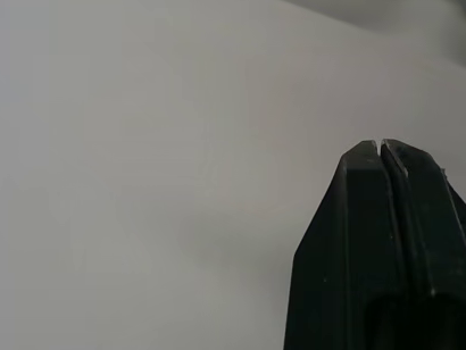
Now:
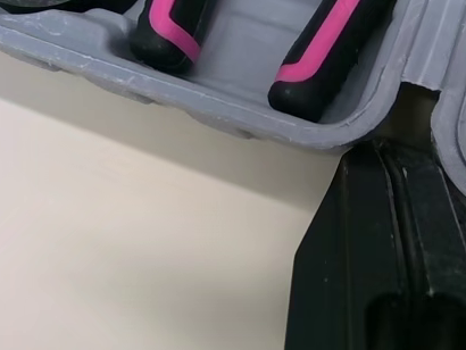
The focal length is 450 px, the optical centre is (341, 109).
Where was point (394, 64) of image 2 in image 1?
out of view
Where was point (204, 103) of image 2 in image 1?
out of view
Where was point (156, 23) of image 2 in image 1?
out of view
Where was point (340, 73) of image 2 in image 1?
out of view
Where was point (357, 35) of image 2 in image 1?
out of view
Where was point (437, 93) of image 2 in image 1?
out of view
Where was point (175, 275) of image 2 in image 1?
[275, 69]
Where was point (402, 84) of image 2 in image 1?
out of view
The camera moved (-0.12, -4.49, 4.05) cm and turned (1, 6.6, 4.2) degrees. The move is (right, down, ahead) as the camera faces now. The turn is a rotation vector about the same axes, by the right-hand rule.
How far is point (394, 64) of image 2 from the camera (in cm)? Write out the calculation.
In image 1: out of view, so can't triangulate
Estimated depth ≈ 8.8 cm
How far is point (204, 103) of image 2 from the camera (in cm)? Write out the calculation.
In image 1: out of view, so can't triangulate
Estimated depth ≈ 8.7 cm
